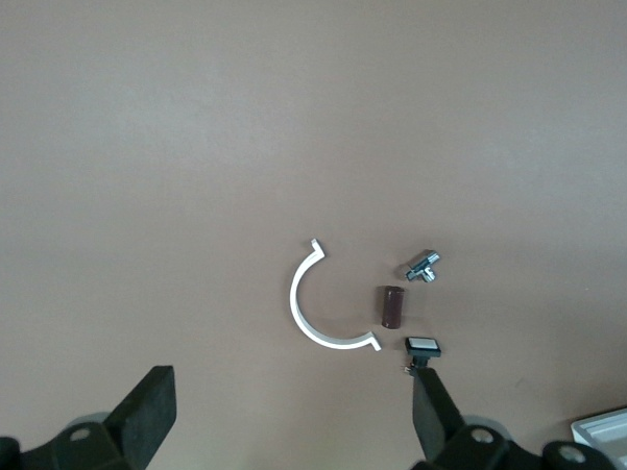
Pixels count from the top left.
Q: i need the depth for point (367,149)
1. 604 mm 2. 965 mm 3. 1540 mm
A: 1
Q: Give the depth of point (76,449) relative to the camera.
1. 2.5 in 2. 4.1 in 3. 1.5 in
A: 2
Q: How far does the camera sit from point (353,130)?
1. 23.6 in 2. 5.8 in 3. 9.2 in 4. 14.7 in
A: 1
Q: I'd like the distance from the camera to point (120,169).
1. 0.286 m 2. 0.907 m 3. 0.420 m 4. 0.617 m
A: 4
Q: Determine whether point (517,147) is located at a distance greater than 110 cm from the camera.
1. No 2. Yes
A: 1
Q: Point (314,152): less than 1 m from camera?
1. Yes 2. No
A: 1
